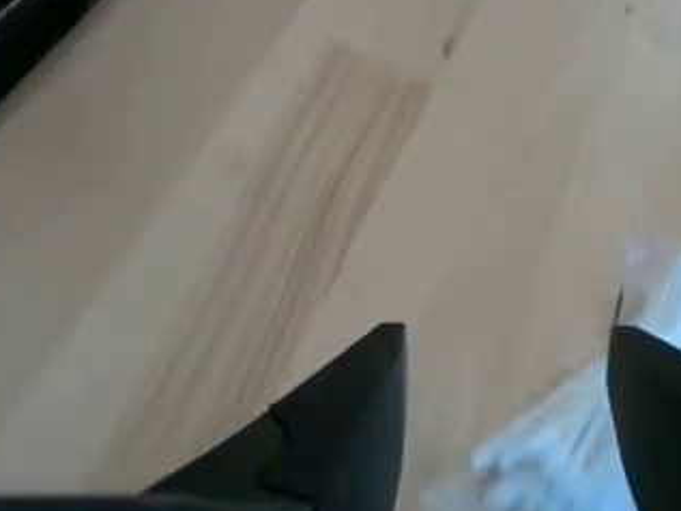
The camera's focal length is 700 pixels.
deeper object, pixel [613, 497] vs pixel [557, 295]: pixel [557, 295]
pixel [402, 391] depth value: 9.5 centimeters
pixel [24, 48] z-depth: 19.1 centimeters
